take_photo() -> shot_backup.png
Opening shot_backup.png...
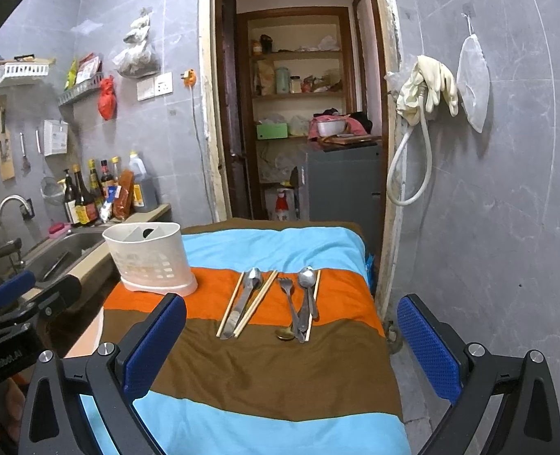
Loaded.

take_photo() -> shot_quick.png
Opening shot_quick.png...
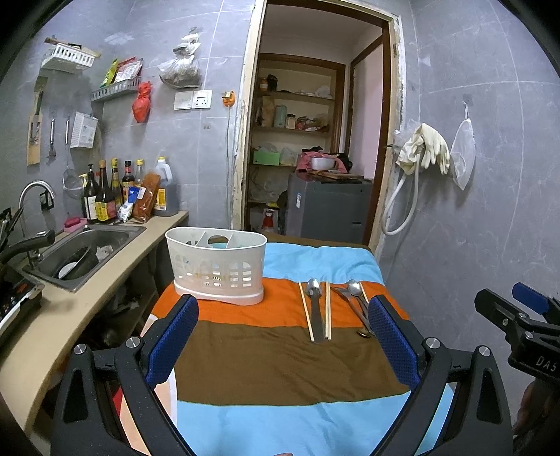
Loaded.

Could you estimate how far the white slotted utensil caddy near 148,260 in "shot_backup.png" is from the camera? about 400 mm
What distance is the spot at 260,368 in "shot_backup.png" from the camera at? about 283 mm
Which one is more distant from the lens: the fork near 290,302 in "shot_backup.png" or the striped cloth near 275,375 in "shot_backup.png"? the fork
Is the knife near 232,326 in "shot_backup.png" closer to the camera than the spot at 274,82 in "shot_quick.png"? yes
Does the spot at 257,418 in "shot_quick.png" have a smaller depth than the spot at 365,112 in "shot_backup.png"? yes
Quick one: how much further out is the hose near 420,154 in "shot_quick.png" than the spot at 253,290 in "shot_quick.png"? about 317 mm
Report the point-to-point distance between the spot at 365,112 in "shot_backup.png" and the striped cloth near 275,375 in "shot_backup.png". about 1919 mm
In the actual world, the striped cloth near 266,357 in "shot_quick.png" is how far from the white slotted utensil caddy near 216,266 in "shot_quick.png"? about 169 mm
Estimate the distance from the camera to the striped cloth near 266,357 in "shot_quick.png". about 282 mm
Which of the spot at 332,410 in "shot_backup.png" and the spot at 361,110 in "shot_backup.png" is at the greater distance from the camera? the spot at 361,110 in "shot_backup.png"
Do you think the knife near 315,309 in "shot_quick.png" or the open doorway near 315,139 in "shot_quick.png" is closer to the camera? the knife
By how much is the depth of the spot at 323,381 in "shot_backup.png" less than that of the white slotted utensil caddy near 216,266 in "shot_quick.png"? 89 mm
